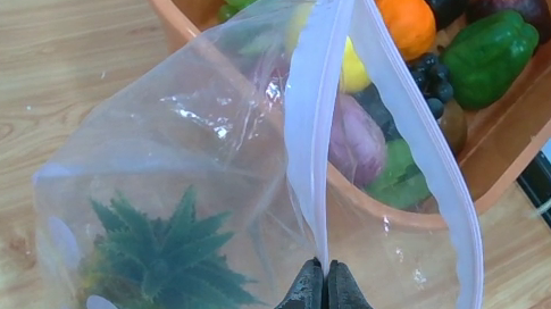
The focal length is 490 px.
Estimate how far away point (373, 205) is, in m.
0.281
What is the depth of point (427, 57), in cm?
43.1
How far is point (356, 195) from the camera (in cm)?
27.9
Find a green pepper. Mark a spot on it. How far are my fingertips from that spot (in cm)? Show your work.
Where the fingertips would meet: pixel (325, 272), depth ≈ 14.9 cm
Green pepper: pixel (486, 56), depth ≈ 42.9 cm
Forward = object depth - fingertip depth = 42.9 - 14.9 = 28.0 cm
Right of the fingertips ≈ 13.8 cm
Down from the fingertips ≈ -15.7 cm
Total distance = sqrt(forward^2 + right^2 + down^2) = sqrt(28.0^2 + 13.8^2 + (-15.7)^2) = 34.9 cm
